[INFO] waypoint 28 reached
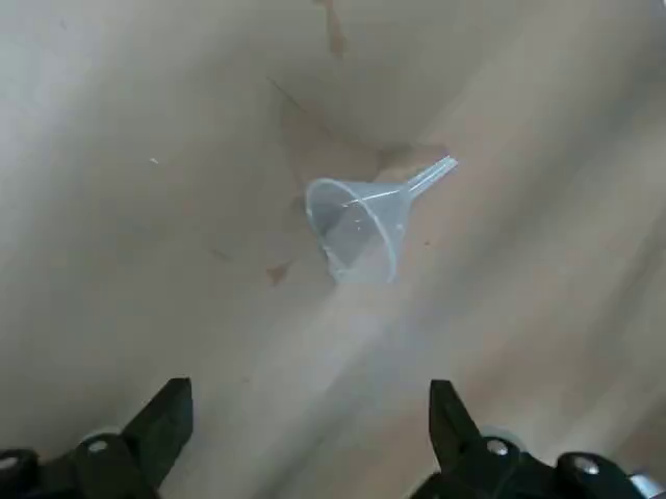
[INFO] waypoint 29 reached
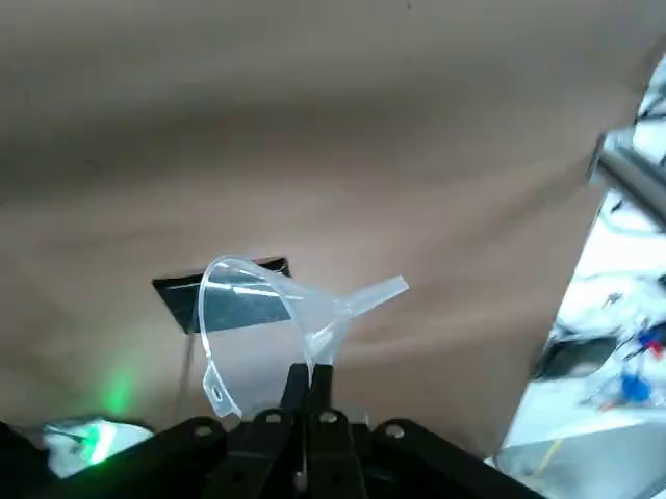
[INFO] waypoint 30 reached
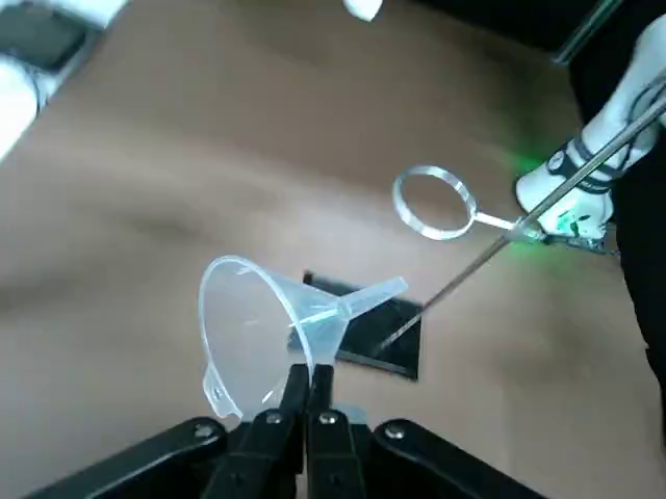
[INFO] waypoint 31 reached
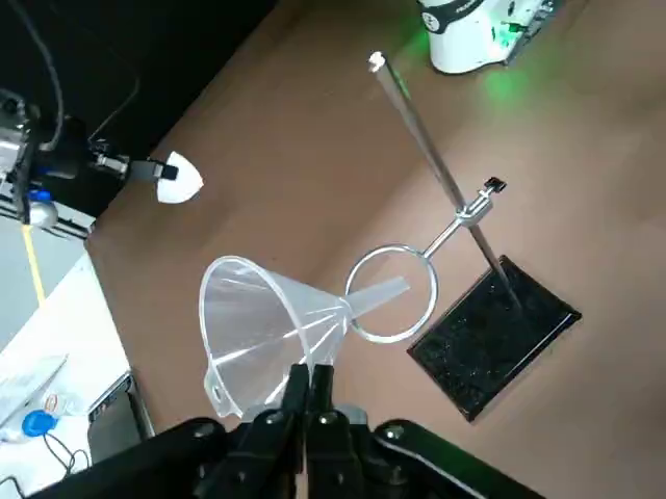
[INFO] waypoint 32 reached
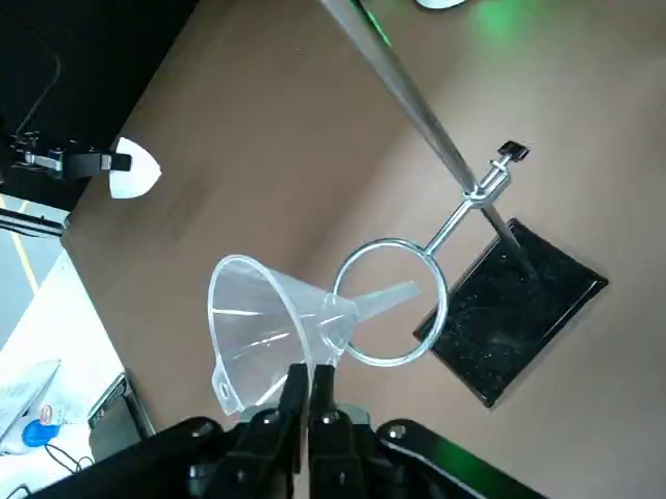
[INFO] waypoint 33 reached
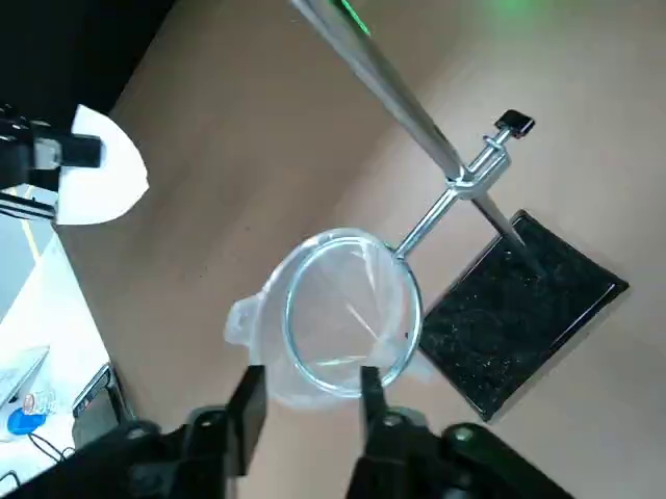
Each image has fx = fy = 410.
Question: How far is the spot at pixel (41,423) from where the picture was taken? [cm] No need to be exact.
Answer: Somewhere near 93 cm.

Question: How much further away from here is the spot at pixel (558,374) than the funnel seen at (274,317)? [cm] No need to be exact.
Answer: 21 cm behind.

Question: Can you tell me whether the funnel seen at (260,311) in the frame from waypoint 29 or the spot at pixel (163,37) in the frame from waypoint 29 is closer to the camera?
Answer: It's the funnel seen at (260,311) in the frame from waypoint 29.

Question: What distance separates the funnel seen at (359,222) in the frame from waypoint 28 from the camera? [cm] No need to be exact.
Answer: Somewhere near 34 cm.

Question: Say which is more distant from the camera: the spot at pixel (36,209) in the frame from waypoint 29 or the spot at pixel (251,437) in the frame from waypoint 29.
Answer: It's the spot at pixel (36,209) in the frame from waypoint 29.

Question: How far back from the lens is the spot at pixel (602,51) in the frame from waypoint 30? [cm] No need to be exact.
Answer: About 117 cm from the camera.

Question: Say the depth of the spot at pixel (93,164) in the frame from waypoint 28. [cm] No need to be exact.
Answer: Maybe 25 cm.

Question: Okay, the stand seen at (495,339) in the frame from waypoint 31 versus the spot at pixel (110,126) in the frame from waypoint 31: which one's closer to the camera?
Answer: I'd say the stand seen at (495,339) in the frame from waypoint 31.

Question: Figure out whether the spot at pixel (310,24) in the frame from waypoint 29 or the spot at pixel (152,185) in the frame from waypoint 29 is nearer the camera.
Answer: The spot at pixel (310,24) in the frame from waypoint 29 is nearer.

